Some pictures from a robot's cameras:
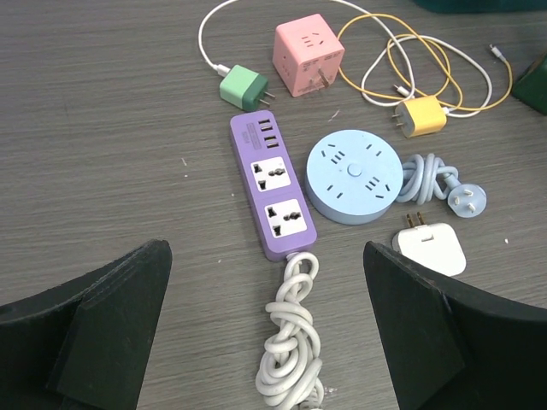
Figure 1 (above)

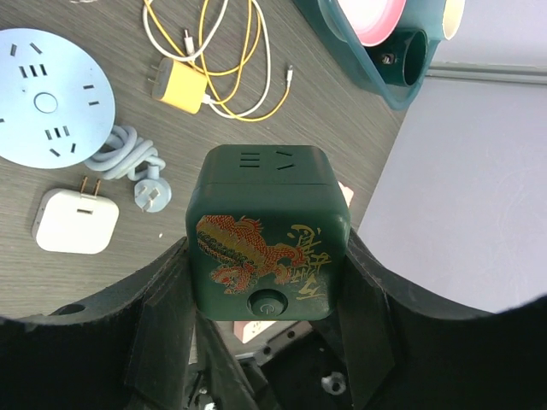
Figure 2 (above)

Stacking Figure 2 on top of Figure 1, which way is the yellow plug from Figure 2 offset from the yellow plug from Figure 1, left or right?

Left

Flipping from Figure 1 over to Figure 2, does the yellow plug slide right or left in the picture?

Left

